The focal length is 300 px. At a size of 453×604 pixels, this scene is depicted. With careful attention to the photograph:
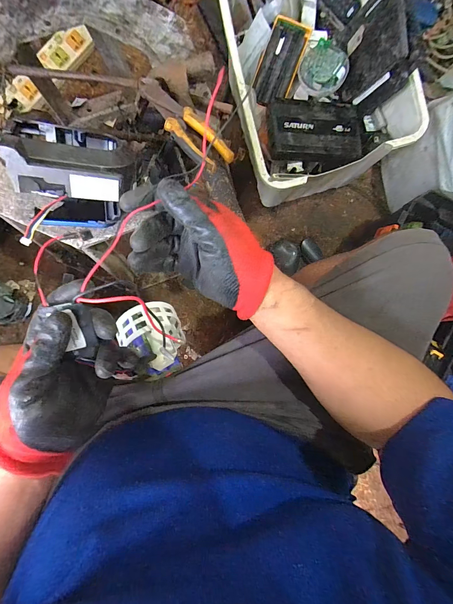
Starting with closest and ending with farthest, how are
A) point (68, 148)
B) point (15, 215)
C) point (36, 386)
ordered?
point (36, 386) → point (68, 148) → point (15, 215)

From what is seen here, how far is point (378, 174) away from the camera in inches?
31.53

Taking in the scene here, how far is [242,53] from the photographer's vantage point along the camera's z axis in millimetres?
572

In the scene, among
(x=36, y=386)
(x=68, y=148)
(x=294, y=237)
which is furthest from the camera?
(x=294, y=237)

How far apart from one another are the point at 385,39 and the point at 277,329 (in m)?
0.572

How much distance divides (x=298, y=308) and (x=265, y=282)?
43 millimetres

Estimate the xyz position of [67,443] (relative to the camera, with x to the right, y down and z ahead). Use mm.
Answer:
(-148, 131, 275)

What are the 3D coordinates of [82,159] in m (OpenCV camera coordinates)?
(-0.167, -0.166, 0.344)

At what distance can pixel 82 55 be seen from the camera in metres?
0.744

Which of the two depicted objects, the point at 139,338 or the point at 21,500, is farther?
the point at 139,338

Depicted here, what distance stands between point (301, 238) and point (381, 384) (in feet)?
1.903

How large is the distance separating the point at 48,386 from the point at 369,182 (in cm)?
86.8

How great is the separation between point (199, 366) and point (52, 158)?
0.973 feet

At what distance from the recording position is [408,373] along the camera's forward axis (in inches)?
11.64

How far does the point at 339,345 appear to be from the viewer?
29.2cm

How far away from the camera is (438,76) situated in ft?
2.612

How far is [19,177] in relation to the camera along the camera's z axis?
31.3 cm

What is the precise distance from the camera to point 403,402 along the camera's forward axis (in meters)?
0.291

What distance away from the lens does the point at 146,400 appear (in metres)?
0.385

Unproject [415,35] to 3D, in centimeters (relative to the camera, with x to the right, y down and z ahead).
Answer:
(31.5, -44.4, 49.3)

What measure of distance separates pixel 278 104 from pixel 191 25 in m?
0.460

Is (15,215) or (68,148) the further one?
(15,215)

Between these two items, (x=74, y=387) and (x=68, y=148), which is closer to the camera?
(x=74, y=387)
